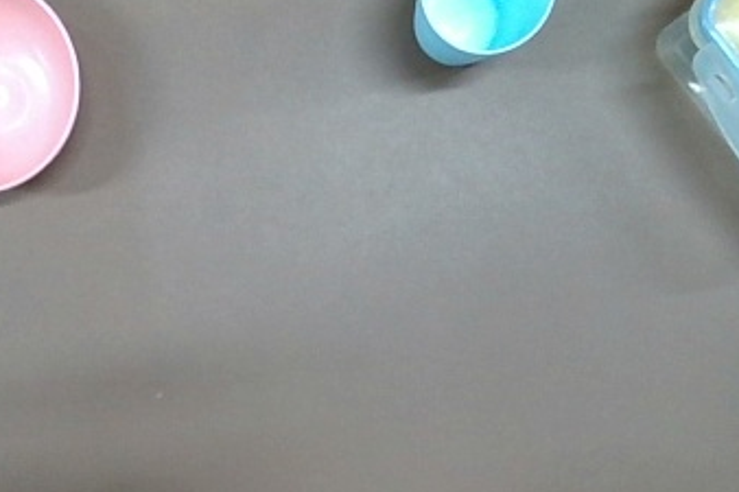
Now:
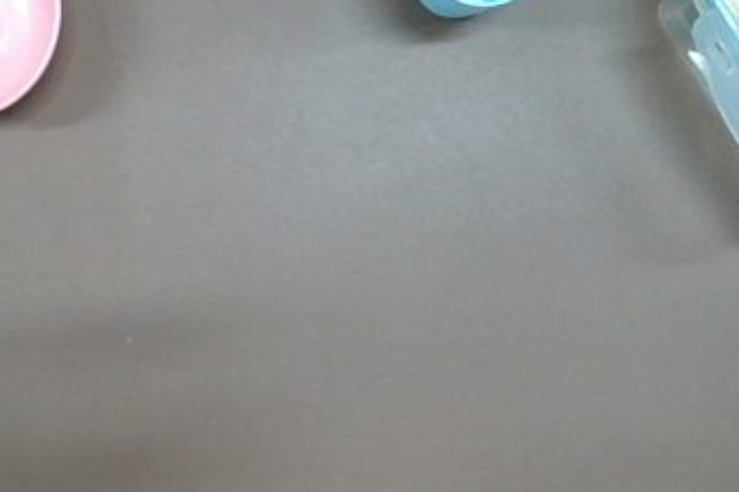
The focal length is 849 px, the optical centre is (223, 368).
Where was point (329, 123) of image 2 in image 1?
[343, 173]
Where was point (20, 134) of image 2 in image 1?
[44, 202]
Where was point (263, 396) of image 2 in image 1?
[295, 444]
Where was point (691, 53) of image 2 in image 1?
[693, 85]
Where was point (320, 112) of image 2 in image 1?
[334, 163]
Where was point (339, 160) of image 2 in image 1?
[356, 208]
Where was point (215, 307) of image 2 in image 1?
[243, 358]
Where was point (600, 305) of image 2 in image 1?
[622, 333]
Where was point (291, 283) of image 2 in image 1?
[316, 330]
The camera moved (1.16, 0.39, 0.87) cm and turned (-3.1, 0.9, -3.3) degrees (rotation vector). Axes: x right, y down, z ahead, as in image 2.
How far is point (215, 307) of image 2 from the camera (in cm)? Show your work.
In image 1: (243, 358)
Lens distortion: small
With the camera's turn undone = (243, 358) rotated by (3.1, -0.9, 3.3) degrees = (232, 313)
Disparity in x = 232 − 215 = 17 px
Pixels from centre = 232 − 223 = 9 px
Depth = (focal length × move right − pixels from centre × move ahead) / disparity = (849 × 1.16 − 9 × 0.87) / 17 = (984.84 − 7.83) / 17 = 977.01 / 17 = 57.5 cm
